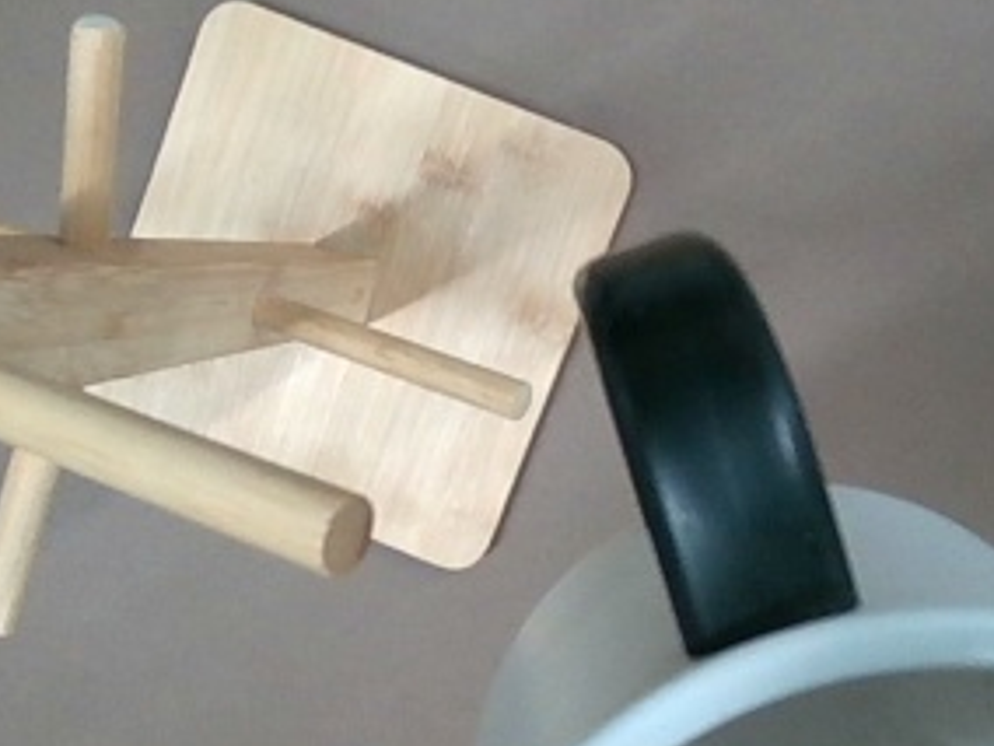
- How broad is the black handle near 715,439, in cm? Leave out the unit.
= 1.6
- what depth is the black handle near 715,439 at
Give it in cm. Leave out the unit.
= 12.0
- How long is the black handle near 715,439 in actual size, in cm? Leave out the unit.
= 3.8
